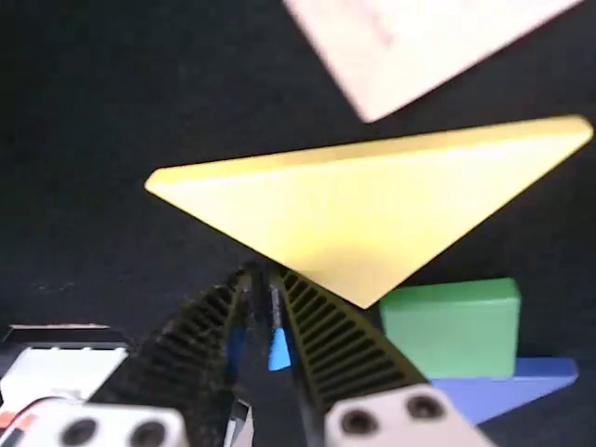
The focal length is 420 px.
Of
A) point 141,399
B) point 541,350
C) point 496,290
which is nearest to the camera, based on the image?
point 141,399

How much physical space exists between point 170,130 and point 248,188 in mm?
25

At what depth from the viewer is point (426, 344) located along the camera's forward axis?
0.142 m

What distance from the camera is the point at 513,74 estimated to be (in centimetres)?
8.9

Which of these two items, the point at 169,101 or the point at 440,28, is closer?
the point at 440,28

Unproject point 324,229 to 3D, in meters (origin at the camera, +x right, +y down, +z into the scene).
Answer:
(0.009, 0.004, 0.121)

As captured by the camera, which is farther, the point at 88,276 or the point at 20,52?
the point at 88,276

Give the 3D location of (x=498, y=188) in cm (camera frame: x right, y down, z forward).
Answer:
(5.0, -0.7, 10.4)

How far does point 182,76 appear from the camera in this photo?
0.101 m

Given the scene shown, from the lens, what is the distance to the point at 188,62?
98 millimetres

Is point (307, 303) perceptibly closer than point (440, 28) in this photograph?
No

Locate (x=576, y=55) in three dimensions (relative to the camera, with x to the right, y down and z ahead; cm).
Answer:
(5.8, -3.3, 8.5)

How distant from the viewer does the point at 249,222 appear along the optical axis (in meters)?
0.123

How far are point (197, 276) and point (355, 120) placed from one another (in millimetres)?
80

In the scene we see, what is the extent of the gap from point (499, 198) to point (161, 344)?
0.289 feet

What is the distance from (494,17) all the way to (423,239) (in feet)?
0.189

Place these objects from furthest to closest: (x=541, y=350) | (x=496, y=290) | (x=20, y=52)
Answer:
(x=541, y=350), (x=496, y=290), (x=20, y=52)

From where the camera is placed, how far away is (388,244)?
12.1 cm

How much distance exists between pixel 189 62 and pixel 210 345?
0.214 ft

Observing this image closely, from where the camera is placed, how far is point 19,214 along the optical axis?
0.461 ft

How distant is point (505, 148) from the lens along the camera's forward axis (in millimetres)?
97

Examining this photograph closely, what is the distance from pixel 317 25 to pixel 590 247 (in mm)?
94

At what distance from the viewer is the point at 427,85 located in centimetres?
9.3
